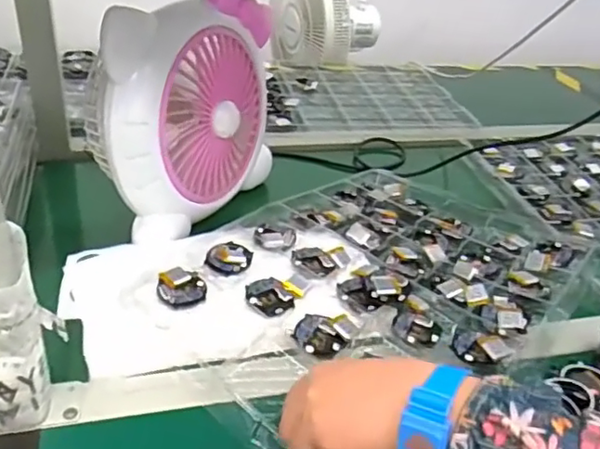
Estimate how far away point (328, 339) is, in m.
0.517
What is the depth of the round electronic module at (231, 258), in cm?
57.3
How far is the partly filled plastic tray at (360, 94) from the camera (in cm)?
105.6
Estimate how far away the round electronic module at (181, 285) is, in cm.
53.2
